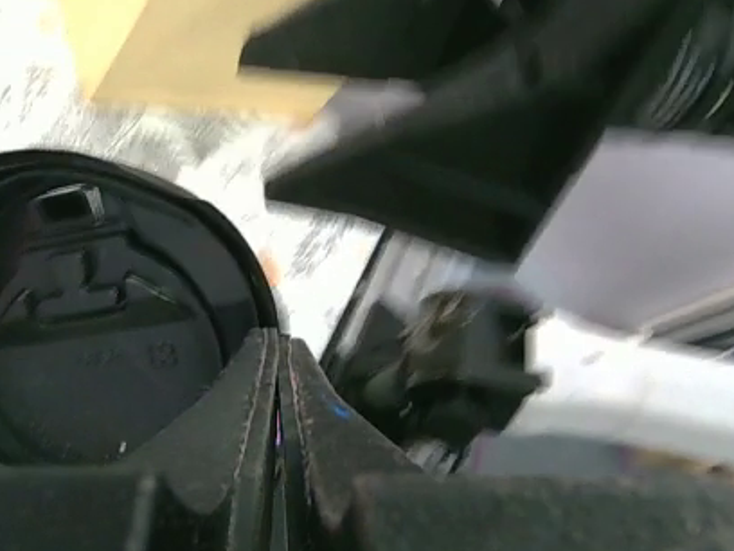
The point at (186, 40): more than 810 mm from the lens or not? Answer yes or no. no
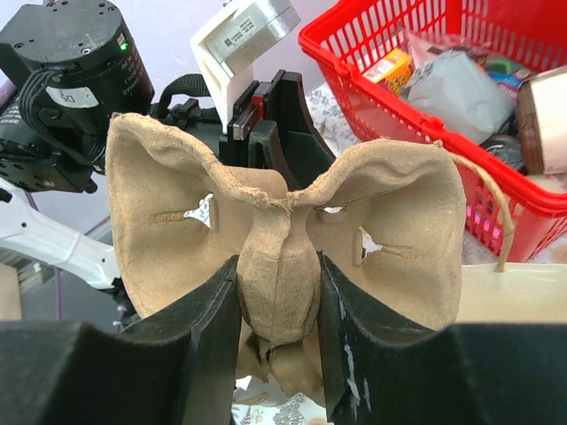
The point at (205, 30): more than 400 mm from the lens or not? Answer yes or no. no
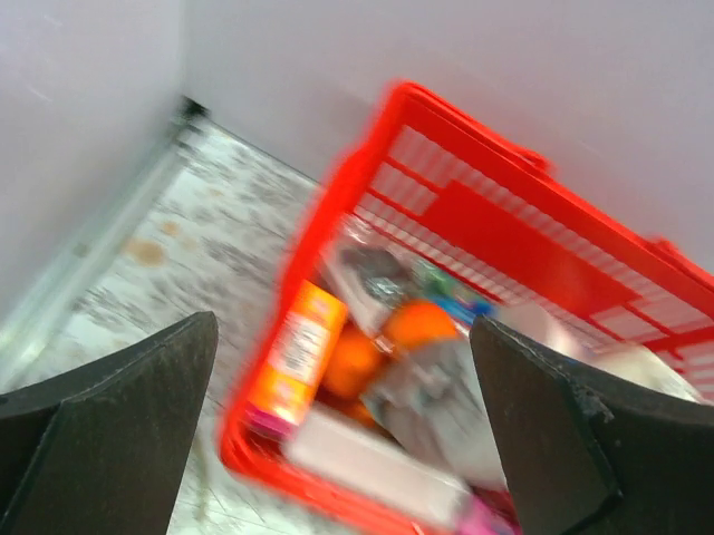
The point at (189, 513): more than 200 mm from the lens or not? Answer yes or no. yes
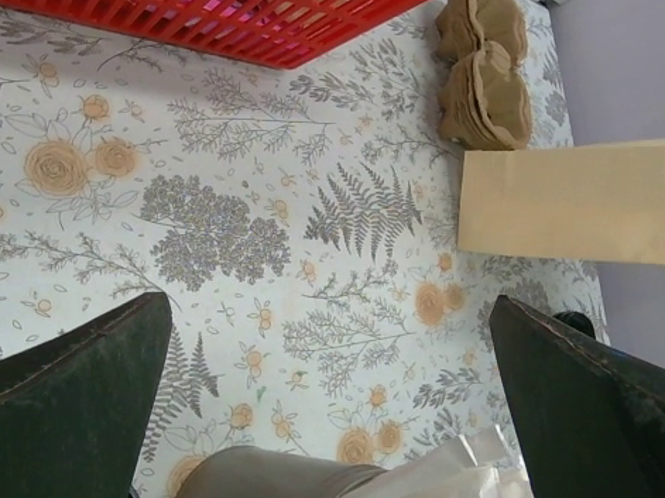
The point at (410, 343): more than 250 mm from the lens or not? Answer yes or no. yes
